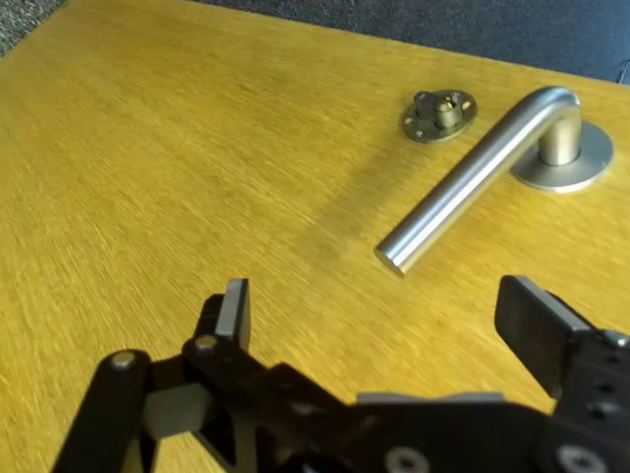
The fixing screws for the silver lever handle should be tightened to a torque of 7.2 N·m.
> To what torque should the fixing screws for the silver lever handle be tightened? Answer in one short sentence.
They should be tightened to 7.2 N·m.
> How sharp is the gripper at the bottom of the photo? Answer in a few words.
Slightly blurry
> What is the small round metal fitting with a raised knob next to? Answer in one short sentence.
It is next to the silver lever handle.
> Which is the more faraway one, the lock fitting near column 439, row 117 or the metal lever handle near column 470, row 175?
lock fitting
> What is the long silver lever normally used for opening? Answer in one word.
Door
